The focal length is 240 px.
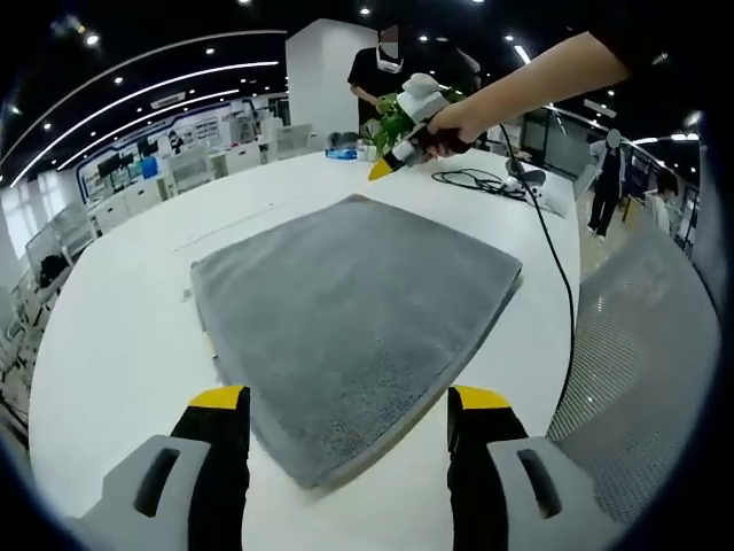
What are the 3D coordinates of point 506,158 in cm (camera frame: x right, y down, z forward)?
(96.9, -79.9, 127.4)

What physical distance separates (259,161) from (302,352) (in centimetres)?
276.9

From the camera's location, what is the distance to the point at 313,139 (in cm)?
266.8

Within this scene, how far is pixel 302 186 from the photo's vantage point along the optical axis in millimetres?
611

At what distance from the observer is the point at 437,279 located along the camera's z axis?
0.283 m

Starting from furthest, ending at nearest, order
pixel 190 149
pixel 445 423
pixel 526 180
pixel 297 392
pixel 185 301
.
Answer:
pixel 190 149 → pixel 526 180 → pixel 185 301 → pixel 297 392 → pixel 445 423

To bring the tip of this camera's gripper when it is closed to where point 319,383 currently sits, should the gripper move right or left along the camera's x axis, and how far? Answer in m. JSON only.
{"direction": "left", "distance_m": 0.031}

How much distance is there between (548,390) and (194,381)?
328mm

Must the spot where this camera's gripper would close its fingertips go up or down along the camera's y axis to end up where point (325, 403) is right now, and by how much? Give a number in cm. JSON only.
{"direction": "down", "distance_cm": 4.4}

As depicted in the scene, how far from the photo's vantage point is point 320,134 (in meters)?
2.801

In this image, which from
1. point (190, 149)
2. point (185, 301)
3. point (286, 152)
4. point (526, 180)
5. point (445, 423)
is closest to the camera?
point (445, 423)

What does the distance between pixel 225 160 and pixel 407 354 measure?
2745mm

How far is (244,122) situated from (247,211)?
3.218m

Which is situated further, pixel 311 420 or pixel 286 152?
pixel 286 152

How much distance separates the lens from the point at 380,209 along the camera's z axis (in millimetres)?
459

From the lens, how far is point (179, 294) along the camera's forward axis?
266 millimetres

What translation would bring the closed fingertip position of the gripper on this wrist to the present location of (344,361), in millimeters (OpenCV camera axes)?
(-12, 19, 73)

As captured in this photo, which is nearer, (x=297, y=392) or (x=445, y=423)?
(x=445, y=423)

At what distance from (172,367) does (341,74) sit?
3415 millimetres

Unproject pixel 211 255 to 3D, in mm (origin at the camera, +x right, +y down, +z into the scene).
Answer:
(-244, -37, 340)

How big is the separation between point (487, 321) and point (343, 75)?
334.7cm

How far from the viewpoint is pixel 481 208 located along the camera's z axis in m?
0.488

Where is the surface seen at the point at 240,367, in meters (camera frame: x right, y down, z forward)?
(-0.108, 0.080, 0.187)

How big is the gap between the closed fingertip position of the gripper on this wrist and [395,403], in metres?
0.066

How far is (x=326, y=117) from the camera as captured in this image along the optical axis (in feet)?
8.835

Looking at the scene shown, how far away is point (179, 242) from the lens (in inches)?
15.32

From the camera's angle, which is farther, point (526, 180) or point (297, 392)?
point (526, 180)
